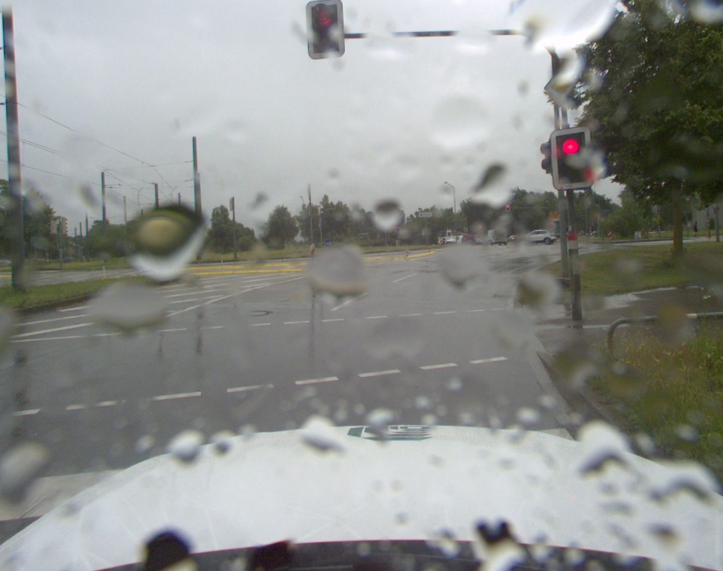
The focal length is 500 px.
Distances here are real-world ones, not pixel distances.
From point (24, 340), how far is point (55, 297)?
16.1 ft

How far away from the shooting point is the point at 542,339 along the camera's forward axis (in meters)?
7.29

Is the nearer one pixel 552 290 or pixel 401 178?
pixel 552 290

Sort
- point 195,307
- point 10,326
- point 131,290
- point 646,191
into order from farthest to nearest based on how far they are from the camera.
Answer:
point 646,191, point 131,290, point 195,307, point 10,326

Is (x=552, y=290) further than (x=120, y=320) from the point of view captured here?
Yes

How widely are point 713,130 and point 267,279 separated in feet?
48.8

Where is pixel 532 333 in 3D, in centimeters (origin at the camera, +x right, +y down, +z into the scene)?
(260, 69, 758)

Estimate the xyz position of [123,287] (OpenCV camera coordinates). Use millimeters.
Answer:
(-6852, -14, 14937)

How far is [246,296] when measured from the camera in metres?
13.5

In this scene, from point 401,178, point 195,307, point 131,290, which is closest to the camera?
point 195,307

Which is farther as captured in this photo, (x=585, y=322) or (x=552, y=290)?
(x=552, y=290)

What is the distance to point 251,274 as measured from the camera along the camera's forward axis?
21.3 m

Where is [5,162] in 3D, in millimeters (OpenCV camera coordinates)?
(-10189, -3564, 14600)

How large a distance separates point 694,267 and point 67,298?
18.3m

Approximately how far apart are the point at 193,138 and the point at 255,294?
24940 mm

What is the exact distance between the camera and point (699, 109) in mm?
15615

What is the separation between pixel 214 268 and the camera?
26204 millimetres

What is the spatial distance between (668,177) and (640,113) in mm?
3050

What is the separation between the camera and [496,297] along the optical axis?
39.6ft

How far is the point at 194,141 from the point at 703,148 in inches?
1195

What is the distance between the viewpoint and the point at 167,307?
11.5m

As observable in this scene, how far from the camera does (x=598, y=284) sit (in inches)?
494

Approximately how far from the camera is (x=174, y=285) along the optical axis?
17.4 meters
